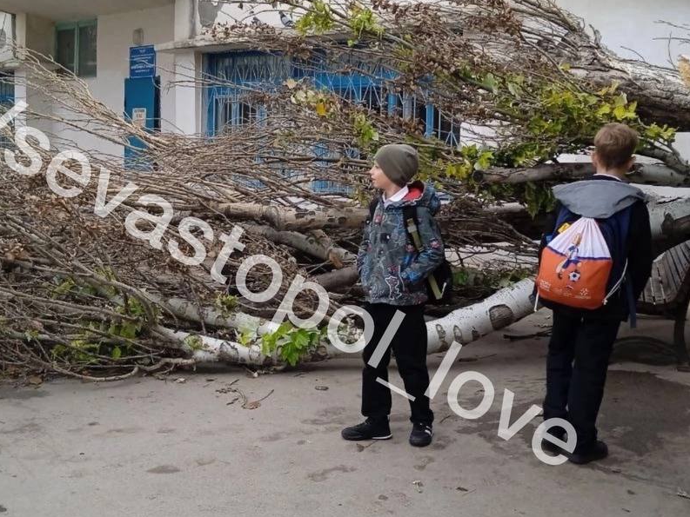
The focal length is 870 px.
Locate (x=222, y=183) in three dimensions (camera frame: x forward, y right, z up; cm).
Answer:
(636, -91, 55)

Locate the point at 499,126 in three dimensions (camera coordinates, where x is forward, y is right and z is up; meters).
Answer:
(5.81, 1.04, 0.89)

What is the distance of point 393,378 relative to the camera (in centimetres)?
552

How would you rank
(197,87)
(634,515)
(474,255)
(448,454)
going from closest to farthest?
(634,515) < (448,454) < (474,255) < (197,87)

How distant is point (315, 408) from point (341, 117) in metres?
1.91

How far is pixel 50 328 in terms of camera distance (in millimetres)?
5576

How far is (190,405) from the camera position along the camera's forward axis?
5.20 meters

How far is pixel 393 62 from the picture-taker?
5829 mm

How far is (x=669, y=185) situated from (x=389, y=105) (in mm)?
2043

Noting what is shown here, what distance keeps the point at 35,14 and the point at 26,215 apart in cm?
1003

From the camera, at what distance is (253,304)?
6084 millimetres

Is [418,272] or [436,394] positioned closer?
[418,272]

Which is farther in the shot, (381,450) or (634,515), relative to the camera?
(381,450)

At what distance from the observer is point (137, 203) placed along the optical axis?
19.1 feet

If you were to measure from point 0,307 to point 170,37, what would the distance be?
7.75 meters

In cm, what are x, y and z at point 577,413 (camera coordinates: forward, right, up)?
(418, 110, -73)

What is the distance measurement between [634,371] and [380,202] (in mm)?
2312

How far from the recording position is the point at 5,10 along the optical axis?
1399 cm

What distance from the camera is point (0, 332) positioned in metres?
5.46

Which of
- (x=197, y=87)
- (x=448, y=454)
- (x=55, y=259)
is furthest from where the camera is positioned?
(x=197, y=87)

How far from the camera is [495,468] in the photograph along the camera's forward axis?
4227 millimetres

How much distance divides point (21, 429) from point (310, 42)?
3277 millimetres
